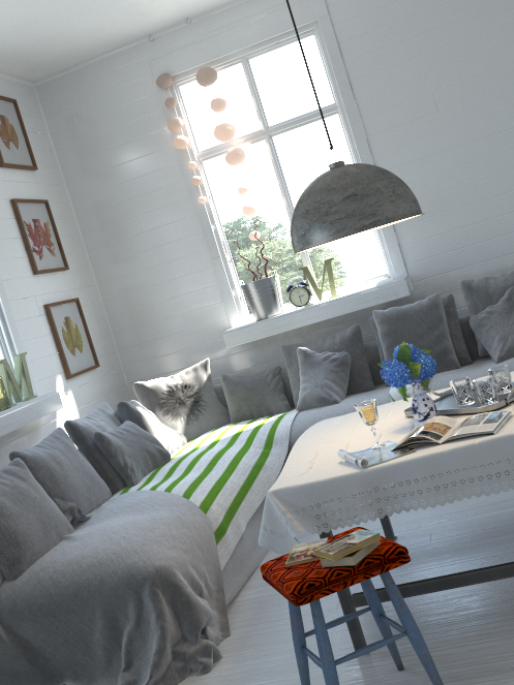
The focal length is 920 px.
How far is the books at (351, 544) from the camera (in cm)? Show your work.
Edges: (316, 555), (378, 534)
True span ~ 21.8 cm
Span in the image = sqrt((378 - 316)**2 + (555 - 534)**2) = 65 px
Depth = focal length * true span / span in the image = 920 * 21.8 / 65 = 308.6 cm
